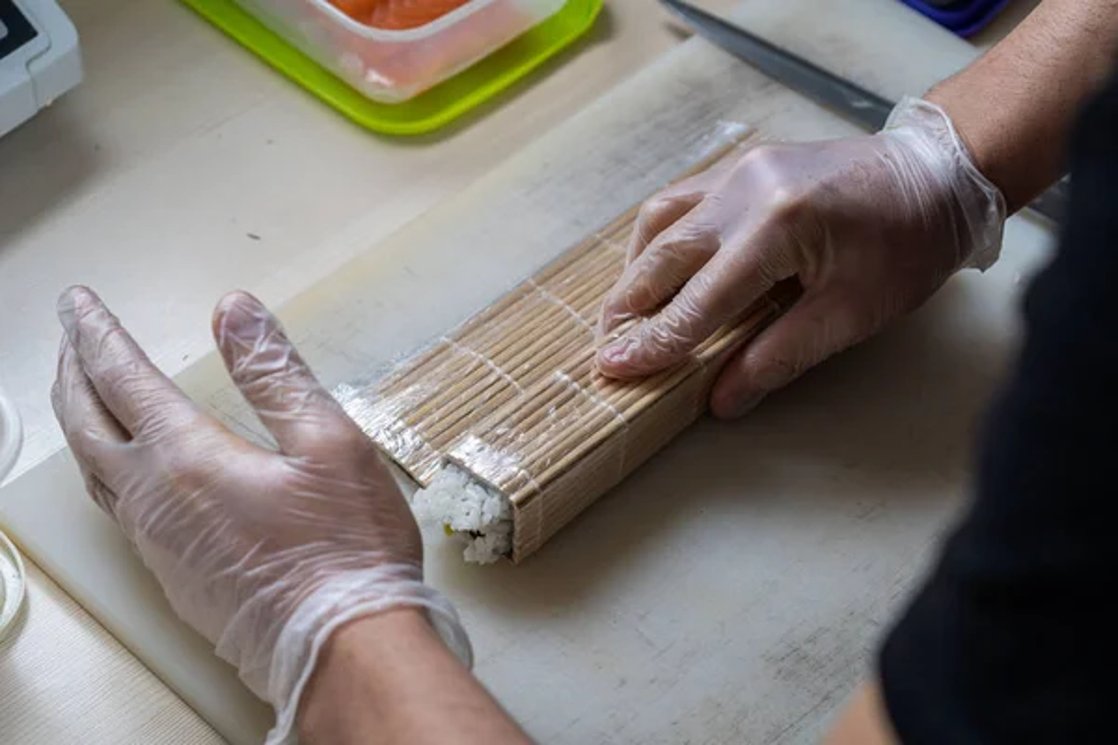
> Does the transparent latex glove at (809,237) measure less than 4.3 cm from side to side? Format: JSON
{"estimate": false}
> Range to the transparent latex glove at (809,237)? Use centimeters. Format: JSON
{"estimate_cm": 84.4}
